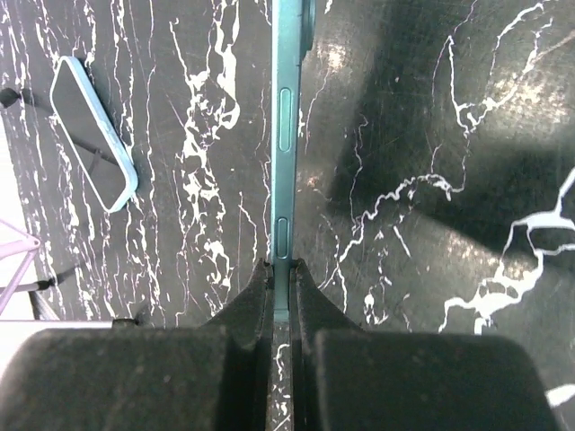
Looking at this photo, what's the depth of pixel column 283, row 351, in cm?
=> 10.7 centimetres.
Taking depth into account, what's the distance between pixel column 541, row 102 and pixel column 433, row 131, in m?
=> 0.041 metres.
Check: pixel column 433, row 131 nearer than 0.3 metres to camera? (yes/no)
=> Yes.
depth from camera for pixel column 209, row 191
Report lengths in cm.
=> 27.4 centimetres.
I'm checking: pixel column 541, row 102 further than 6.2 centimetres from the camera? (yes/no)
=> Yes.
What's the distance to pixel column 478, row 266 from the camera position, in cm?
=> 16.2 centimetres.
